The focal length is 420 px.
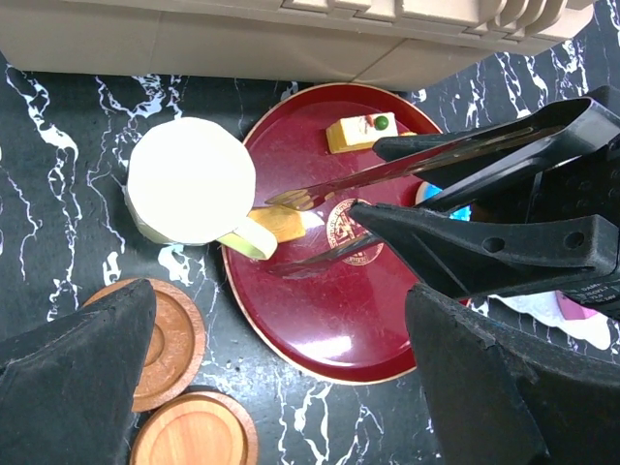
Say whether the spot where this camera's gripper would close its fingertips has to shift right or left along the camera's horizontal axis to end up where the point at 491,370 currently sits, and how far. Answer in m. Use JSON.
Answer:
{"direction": "right", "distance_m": 0.049}

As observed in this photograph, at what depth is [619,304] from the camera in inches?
8.88

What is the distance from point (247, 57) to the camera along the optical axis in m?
0.35

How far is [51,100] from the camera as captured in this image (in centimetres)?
33.2

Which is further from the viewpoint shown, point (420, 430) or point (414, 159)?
point (420, 430)

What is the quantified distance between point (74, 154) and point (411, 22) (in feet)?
0.91

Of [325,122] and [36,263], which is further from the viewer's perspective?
[325,122]

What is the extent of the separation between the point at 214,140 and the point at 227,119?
0.13 m

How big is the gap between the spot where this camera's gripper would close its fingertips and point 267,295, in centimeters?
25.1

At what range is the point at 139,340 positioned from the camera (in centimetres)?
13.0

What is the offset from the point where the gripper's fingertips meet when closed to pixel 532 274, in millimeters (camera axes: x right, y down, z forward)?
(114, 0, 50)

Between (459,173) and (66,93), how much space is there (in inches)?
12.39

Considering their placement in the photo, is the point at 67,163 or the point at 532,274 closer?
the point at 532,274

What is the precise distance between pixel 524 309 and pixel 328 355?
0.881ft

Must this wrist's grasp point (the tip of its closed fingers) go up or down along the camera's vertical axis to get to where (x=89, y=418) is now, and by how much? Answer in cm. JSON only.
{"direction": "down", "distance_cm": 2.5}

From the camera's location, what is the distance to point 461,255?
0.23 meters

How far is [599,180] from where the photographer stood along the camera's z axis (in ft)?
0.65

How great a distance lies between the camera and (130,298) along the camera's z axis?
12.2 cm

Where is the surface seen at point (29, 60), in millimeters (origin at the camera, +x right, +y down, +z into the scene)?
(-212, -130, 302)

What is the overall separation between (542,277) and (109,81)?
1.162 feet

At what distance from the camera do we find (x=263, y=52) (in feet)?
1.12

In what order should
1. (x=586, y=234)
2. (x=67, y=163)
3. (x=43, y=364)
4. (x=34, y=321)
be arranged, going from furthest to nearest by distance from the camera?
(x=67, y=163)
(x=34, y=321)
(x=586, y=234)
(x=43, y=364)

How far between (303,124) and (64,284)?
0.27 meters

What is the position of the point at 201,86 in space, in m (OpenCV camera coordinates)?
(-0.102, -0.137, 0.389)

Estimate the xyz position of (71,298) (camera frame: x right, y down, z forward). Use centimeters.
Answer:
(-19.3, 5.4, 32.5)

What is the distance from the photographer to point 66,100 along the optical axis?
13.25 inches

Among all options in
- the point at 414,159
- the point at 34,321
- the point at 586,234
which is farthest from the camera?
the point at 34,321
